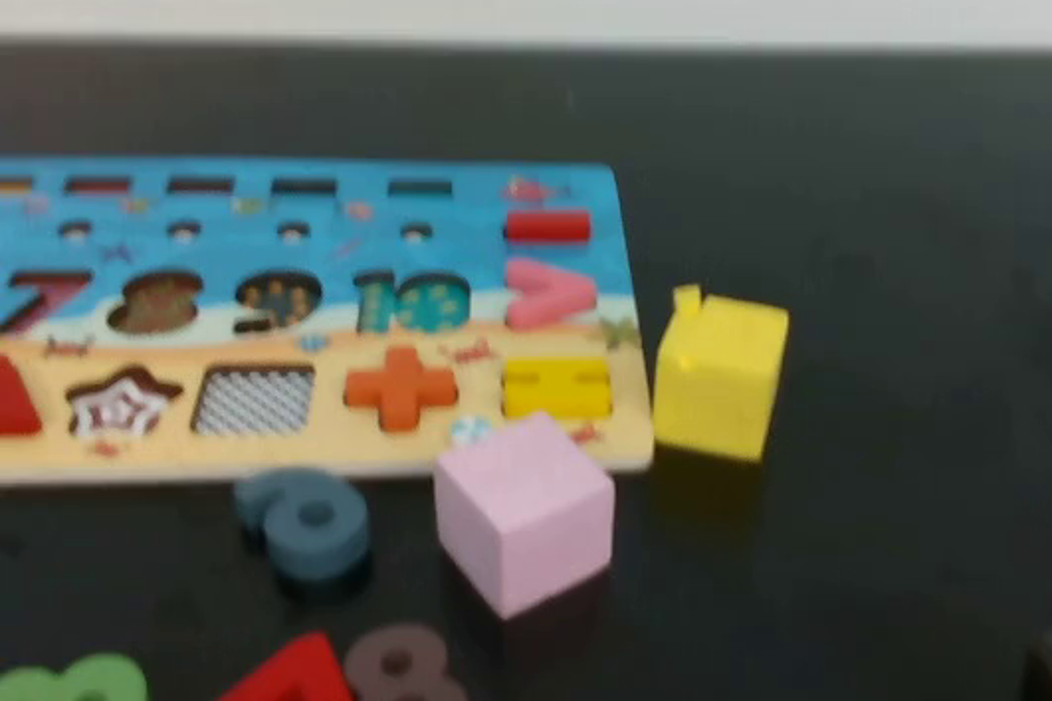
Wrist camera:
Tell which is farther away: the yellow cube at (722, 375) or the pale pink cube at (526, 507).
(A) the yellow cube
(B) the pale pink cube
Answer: A
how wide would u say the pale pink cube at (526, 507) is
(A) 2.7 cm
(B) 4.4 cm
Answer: B
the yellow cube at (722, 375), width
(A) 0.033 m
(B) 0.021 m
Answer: A
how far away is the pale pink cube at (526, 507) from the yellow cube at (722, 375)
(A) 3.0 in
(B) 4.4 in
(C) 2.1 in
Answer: A
